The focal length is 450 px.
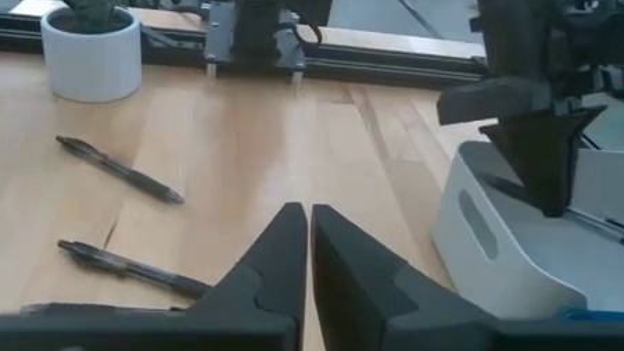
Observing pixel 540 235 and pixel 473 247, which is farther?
pixel 540 235

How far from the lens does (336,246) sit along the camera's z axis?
0.083 meters

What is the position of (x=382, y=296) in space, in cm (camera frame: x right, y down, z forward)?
(1.0, 1.7, 6.6)

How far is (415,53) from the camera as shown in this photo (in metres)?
0.668

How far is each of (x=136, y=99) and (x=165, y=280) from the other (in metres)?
0.251

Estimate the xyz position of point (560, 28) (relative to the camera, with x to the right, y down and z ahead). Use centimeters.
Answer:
(15.7, -9.4, 29.8)

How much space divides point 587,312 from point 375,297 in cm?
25.2

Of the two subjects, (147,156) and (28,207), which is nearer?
(28,207)

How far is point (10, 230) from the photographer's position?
302mm

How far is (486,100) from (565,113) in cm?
6.9

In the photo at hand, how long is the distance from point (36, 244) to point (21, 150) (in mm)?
120

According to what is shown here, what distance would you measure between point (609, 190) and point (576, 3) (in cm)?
18.8

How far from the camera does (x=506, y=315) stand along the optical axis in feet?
0.963

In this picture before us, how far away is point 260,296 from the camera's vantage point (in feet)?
0.208

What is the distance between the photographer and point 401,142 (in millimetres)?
500

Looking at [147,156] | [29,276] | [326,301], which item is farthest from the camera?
[147,156]

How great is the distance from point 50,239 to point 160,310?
4.01 inches

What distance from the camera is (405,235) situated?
1.260 feet

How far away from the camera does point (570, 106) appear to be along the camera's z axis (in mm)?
314

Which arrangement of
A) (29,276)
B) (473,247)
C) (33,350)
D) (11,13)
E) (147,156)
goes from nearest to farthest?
(33,350), (29,276), (473,247), (147,156), (11,13)

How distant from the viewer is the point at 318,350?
0.284m

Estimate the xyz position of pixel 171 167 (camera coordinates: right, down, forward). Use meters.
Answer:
(-0.128, -0.007, 0.391)

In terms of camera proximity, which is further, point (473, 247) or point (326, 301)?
point (473, 247)
